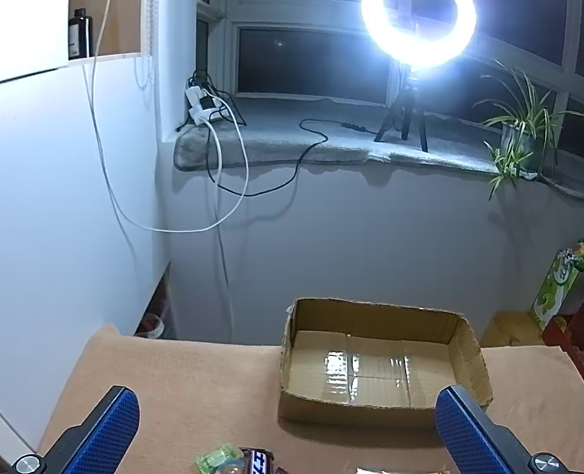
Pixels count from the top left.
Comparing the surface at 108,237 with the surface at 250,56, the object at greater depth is the surface at 250,56.
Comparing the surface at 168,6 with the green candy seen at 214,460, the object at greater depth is the surface at 168,6.
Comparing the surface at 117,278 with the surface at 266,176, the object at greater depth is the surface at 266,176.
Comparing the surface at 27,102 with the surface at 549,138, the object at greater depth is the surface at 549,138.
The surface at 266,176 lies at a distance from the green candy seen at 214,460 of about 59 centimetres.
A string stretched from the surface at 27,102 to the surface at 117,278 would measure 36 centimetres.
